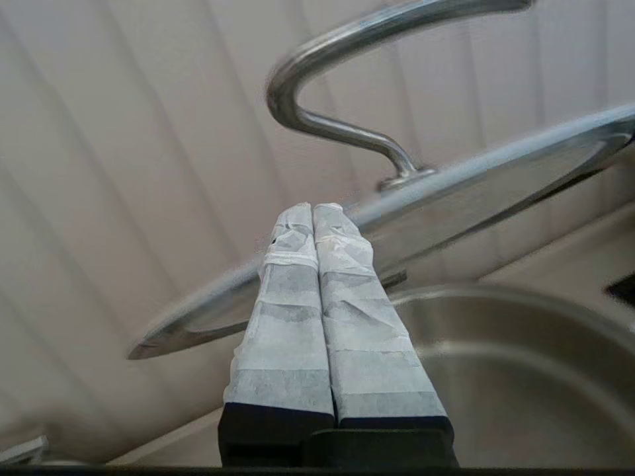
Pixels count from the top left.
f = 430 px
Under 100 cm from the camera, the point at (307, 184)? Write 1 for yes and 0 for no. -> 1
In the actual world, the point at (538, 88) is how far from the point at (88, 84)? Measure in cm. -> Approx. 45.6 cm
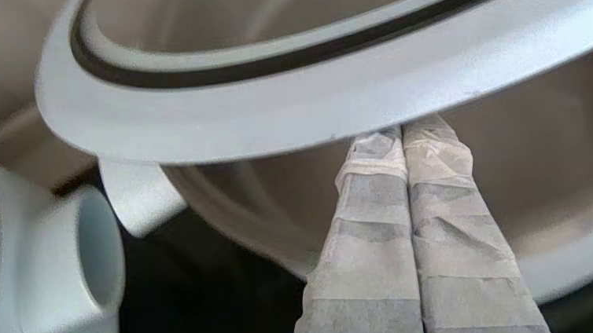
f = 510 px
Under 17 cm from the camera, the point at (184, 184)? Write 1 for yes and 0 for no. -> 0
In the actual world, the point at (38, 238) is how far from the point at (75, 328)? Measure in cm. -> Approx. 5.7 cm
